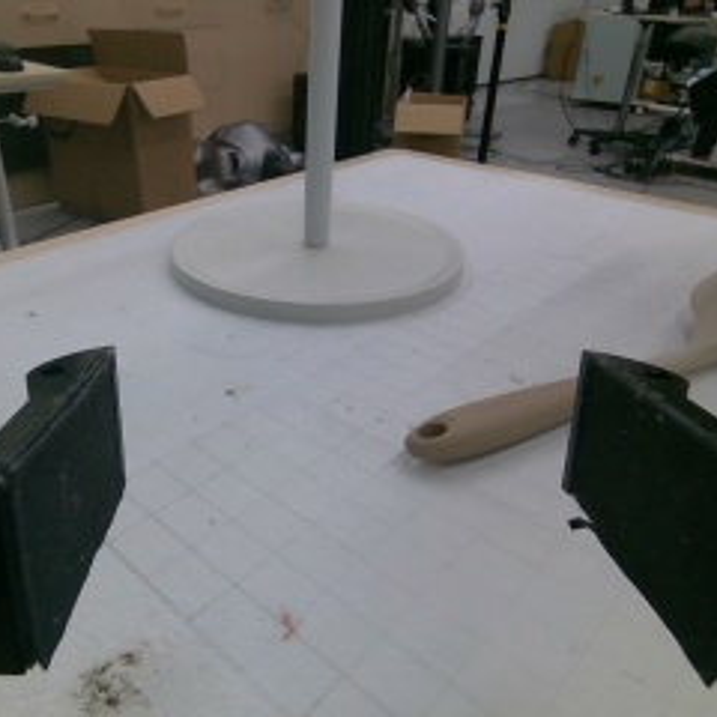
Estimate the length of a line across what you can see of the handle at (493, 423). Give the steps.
Real size ≈ 2.2 cm
Edge pixels: (486, 398), (500, 447)
Size in the image = √((500 − 486)² + (447 − 398)²) = 51 px
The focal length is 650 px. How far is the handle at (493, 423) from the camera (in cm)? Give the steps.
Depth = focal length × real size ÷ size in the image = 650 × 2.2 ÷ 51 = 28.0 cm
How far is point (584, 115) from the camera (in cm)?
411.0
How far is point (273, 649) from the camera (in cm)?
19.8
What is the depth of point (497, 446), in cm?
27.8
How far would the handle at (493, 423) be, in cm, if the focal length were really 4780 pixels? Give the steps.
Depth = focal length × real size ÷ size in the image = 4780 × 2.2 ÷ 51 = 206.2 cm
